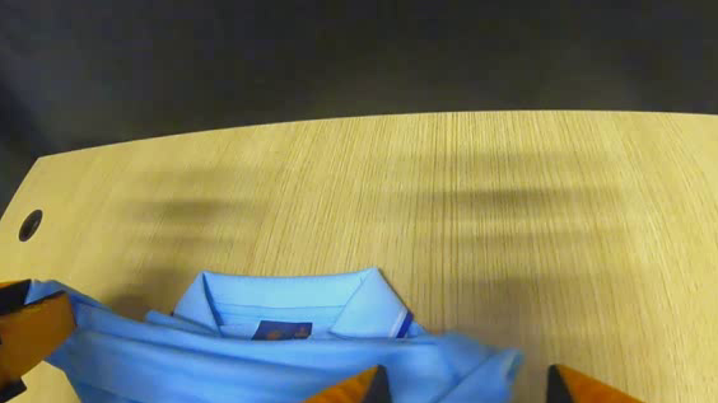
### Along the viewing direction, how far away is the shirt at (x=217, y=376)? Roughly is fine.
9 inches

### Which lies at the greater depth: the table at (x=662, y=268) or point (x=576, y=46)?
point (x=576, y=46)

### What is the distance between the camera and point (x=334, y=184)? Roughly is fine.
14 inches

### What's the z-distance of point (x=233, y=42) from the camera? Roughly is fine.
14 inches

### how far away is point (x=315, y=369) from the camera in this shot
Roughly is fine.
9 inches

